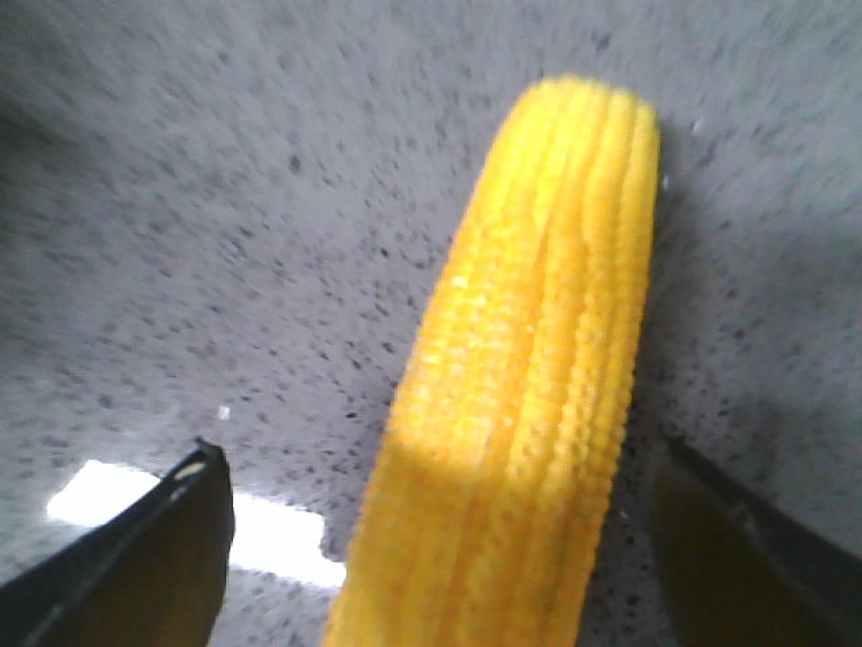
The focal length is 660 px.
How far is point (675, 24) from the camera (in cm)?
19.8
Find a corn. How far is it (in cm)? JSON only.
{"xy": [474, 545], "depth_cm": 12.7}
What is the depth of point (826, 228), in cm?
18.0
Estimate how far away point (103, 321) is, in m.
0.199
